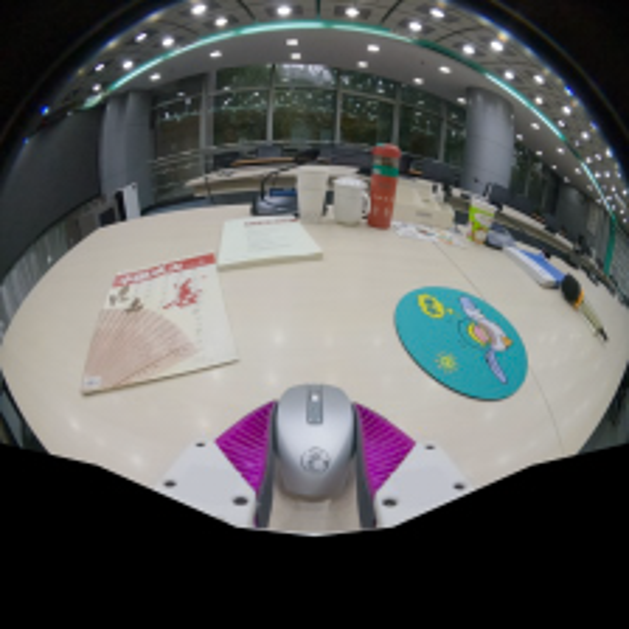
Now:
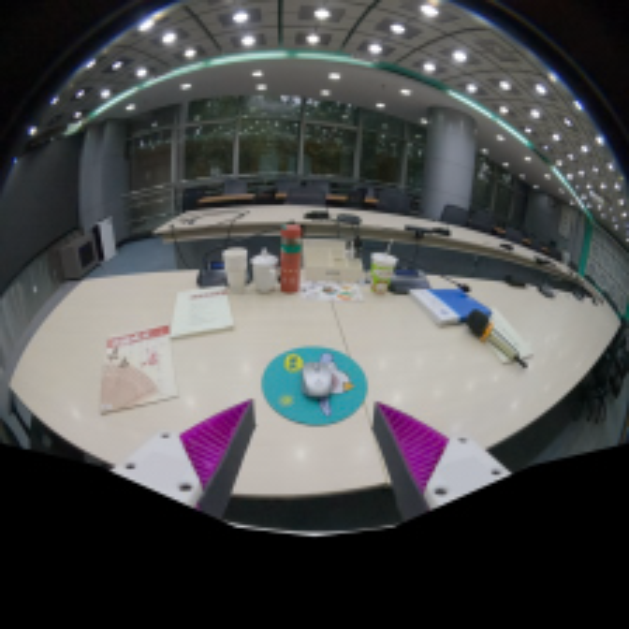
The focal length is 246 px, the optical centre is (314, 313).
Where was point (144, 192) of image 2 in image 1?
[171, 158]
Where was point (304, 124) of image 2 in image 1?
[341, 94]
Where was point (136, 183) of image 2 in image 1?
[162, 152]
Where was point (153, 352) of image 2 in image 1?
[186, 288]
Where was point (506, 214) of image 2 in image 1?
[540, 203]
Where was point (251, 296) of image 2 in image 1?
[331, 227]
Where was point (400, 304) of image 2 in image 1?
[499, 258]
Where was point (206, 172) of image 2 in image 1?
[235, 142]
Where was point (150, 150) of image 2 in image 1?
[175, 122]
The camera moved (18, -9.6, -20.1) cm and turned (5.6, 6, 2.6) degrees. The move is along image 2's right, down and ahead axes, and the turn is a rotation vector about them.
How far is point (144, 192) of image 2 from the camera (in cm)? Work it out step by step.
Same point in image 1: (171, 158)
Lens distortion: too large to triangulate
Estimated depth ≈ 382.5 cm
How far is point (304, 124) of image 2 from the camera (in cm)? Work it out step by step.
Same point in image 1: (341, 94)
Lens distortion: too large to triangulate
Estimated depth ≈ 415.5 cm
